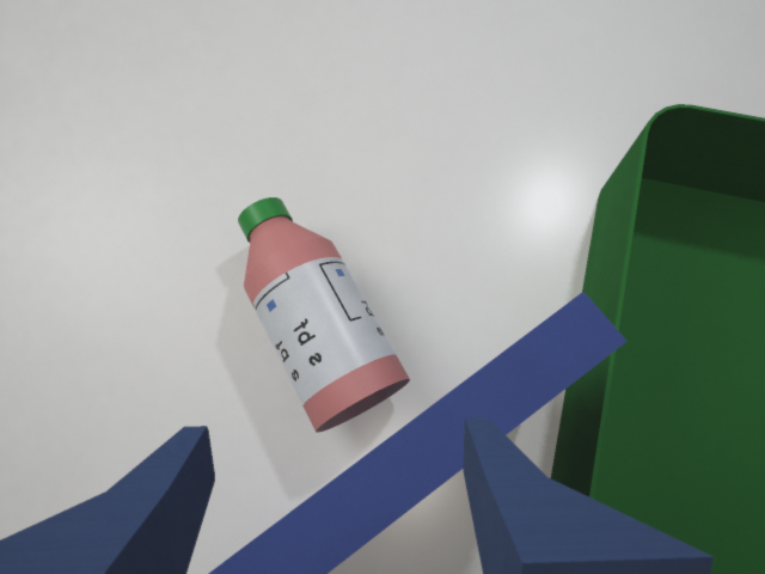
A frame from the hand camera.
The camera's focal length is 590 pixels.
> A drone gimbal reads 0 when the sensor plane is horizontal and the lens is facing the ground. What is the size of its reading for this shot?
approximately 17 degrees
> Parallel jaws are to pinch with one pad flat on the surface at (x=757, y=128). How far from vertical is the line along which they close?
approximately 90 degrees
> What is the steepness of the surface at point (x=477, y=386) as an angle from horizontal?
approximately 0 degrees
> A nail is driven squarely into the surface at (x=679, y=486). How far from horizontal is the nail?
approximately 90 degrees
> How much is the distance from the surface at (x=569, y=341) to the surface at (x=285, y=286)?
approximately 17 cm
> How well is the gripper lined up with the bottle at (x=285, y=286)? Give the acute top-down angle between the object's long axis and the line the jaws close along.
approximately 63 degrees
